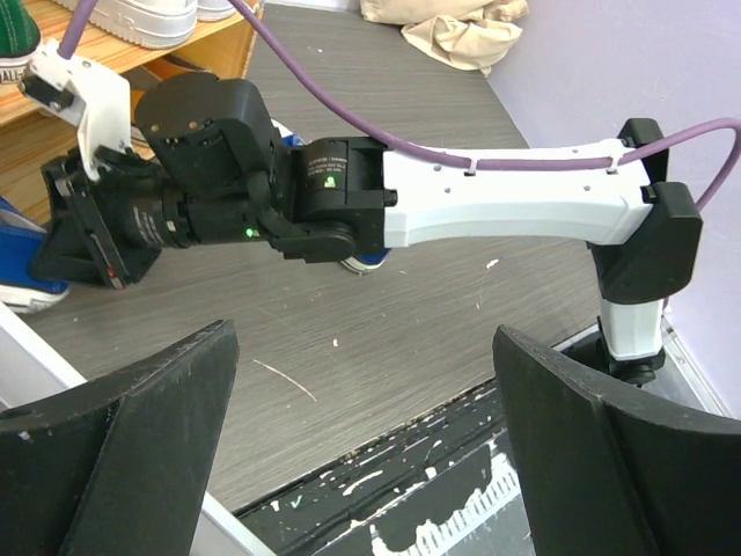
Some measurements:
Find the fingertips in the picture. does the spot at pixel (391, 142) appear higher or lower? Higher
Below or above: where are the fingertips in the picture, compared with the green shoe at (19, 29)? Below
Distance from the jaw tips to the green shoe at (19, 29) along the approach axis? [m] ~0.253 m
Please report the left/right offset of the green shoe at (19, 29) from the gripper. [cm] Left 24.5 cm
